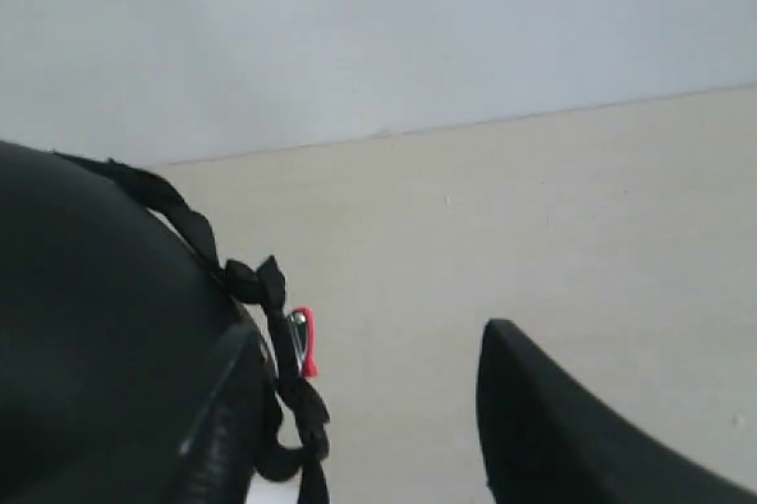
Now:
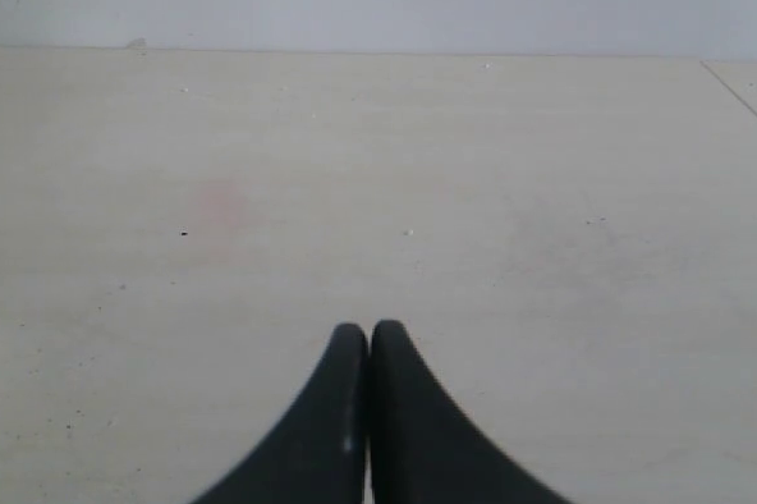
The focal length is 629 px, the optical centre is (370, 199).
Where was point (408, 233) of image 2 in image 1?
[732, 435]
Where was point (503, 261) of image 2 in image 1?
out of view
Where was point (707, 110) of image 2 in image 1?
out of view
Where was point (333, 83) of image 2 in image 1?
[594, 181]
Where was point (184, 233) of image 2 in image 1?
hidden
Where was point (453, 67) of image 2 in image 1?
[730, 128]
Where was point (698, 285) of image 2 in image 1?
out of view
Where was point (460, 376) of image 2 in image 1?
out of view
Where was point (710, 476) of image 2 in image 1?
out of view
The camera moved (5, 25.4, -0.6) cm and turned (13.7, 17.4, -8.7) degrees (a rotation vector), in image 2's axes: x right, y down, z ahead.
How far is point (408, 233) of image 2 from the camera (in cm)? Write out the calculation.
In image 1: (732, 435)
Lens distortion: small
Without the rotation = (732, 435) rotated by (-13.7, -17.4, 8.7) degrees = (489, 628)
Disparity in y = 628 - 233 = 395 px
Pixels from centre = 628 - 199 = 429 px
Depth = (focal length * move down - pixels from centre * move ahead) / disparity = (629 * 25.4 - 429 * (-0.6)) / 395 = (15976.6 - (-257.4)) / 395 = 16234 / 395 = 41.1 cm
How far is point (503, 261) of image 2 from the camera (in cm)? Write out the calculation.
In image 1: out of view, so can't triangulate
Depth ≈ 39.3 cm
